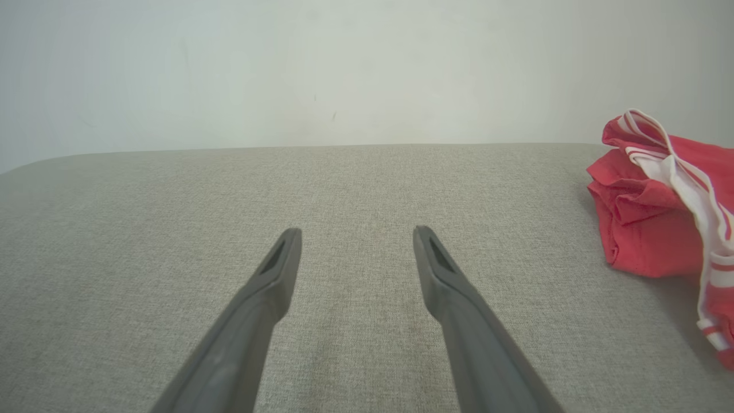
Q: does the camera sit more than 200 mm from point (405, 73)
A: yes
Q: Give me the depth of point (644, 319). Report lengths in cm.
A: 16.5 cm
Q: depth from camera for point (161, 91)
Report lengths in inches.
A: 22.0 in
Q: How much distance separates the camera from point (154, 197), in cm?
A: 29.7 cm
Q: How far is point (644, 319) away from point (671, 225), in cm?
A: 7.4 cm
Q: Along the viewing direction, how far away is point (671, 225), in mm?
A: 186 mm
